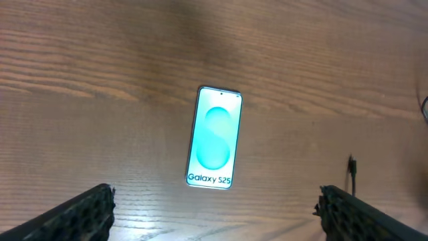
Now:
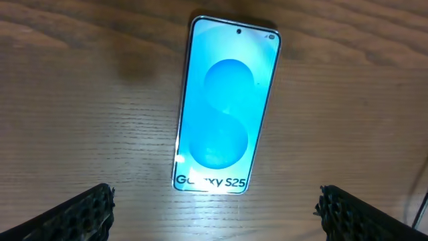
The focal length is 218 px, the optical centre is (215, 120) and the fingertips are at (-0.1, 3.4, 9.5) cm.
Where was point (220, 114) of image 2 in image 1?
[214, 136]
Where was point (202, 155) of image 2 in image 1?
[204, 160]
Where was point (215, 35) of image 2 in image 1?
[210, 95]
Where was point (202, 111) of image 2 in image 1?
[204, 134]
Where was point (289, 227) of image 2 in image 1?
[264, 225]
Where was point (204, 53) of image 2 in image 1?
[204, 104]
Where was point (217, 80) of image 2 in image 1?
[211, 117]
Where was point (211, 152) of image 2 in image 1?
[209, 159]
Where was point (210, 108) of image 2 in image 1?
[208, 132]
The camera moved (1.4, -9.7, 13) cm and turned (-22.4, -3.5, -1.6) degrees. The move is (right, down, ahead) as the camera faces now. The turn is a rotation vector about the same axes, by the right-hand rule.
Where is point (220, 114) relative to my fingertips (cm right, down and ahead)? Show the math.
Match in image 1: (214, 136)
Lens distortion: small
Without the rotation = (214, 136) rotated by (22.4, 3.5, 1.6) degrees = (229, 48)
Parallax in y = 48 - 114 = -66 px
Pixels from centre = 48 - 120 = -72 px
Depth = (focal length * move down - pixels from centre * move ahead) / parallax = (218 * (-9.7) - (-72) * 13) / (-66) = (-2114.6 - (-936)) / (-66) = -1178.6 / (-66) = 17.9 cm
Right of the camera = (x - centre x) * depth / focal length = (220 - 215) * 17.9 / 218 = 0.4 cm
Down from the camera = (y - centre y) * depth / focal length = (114 - 120) * 17.9 / 218 = -0.5 cm
From the fingertips = (right, down, depth) - fingertips = (0.4, -0.5, 17.9) - (-0.1, 3.4, 9.5) = (0.5, -3.9, 8.4) cm
Between the fingers? no
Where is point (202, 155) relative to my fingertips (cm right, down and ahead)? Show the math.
Match in image 1: (204, 160)
Lens distortion: small
Without the rotation = (204, 160) rotated by (22.4, 3.5, 1.6) degrees = (218, 74)
Parallax in y = 74 - 155 = -81 px
Pixels from centre = 74 - 120 = -46 px
Depth = (focal length * move down - pixels from centre * move ahead) / parallax = (218 * (-9.7) - (-46) * 13) / (-81) = (-2114.6 - (-598)) / (-81) = -1516.6 / (-81) = 18.7 cm
Right of the camera = (x - centre x) * depth / focal length = (202 - 215) * 18.7 / 218 = -1.1 cm
Down from the camera = (y - centre y) * depth / focal length = (155 - 120) * 18.7 / 218 = 3.0 cm
From the fingertips = (right, down, depth) - fingertips = (-1.1, 3.0, 18.7) - (-0.1, 3.4, 9.5) = (-1.0, -0.4, 9.2) cm
Between the fingers? no
